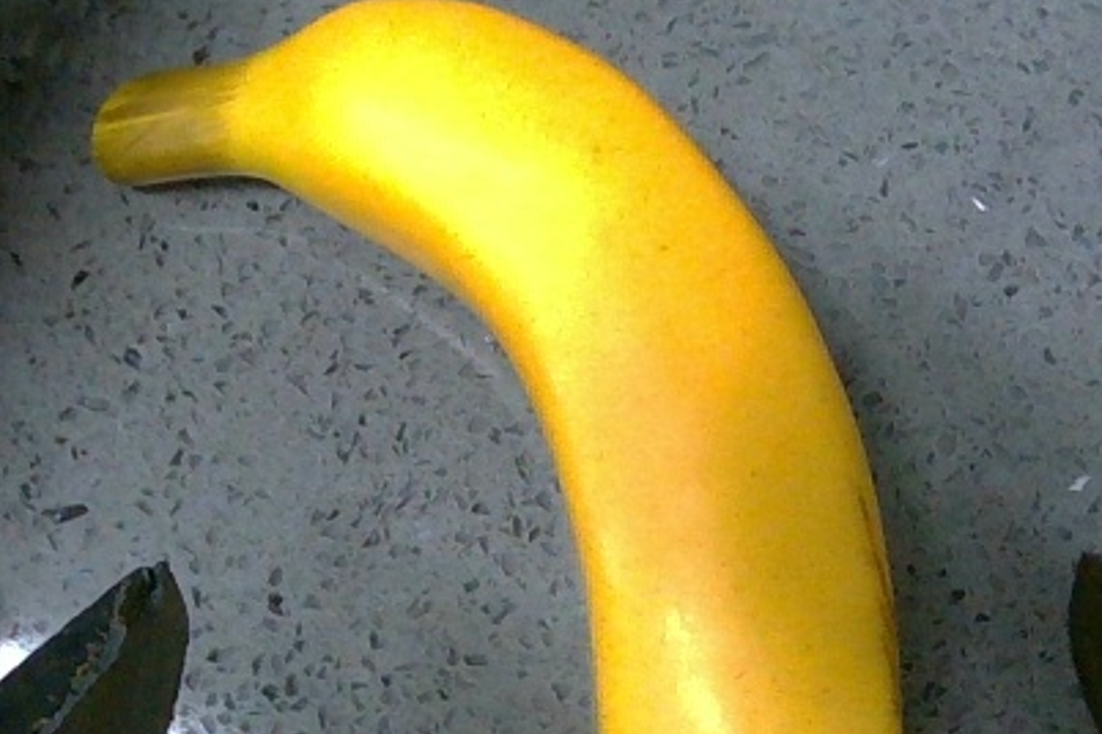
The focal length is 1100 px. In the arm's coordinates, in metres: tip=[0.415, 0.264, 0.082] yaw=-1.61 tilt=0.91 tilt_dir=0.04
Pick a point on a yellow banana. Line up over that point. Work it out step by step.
Yellow banana: pixel (681, 469)
Going straight down, the gripper lands at: (591, 618)
Error right in the image: about 0.009 m
Error up in the image: about 0.015 m
Image right, in the arm's axes = (cos(yaw), sin(yaw)) = (cos(-1.61), sin(-1.61)) = (-0.039, -0.999)
Image up, in the arm's axes = (-sin(yaw), cos(yaw)) = (0.999, -0.039)
Move = error right * image right + error up * image up = 0.009 * (-0.039, -0.999) + 0.015 * (0.999, -0.039) = (0.015, -0.010) m
New position = tip + move = (0.415, 0.264) + (0.015, -0.010) = (0.430, 0.254) m
Distance to move = sqrt(0.015^2 + (-0.010)^2) = 0.018 m
Lined up to begin with (within 0.02 m)? 0.018 < 0.02, so yes
